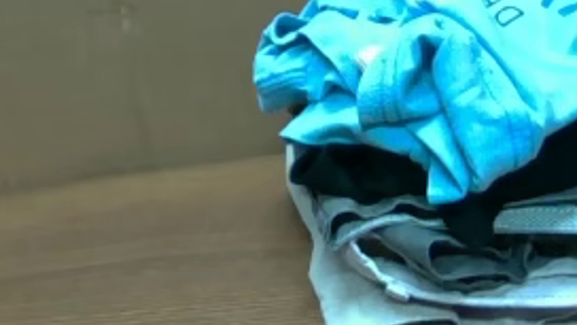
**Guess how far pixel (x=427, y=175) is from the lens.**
Pixel (x=427, y=175) sits about 14.6 in away.

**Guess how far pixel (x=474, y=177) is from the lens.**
Pixel (x=474, y=177) sits about 13.4 in away.

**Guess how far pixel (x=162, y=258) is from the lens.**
Pixel (x=162, y=258) sits about 19.5 in away.

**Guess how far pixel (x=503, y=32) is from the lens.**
Pixel (x=503, y=32) sits about 15.6 in away.

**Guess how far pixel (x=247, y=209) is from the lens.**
Pixel (x=247, y=209) sits about 21.7 in away.

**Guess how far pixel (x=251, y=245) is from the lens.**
Pixel (x=251, y=245) sits about 19.6 in away.

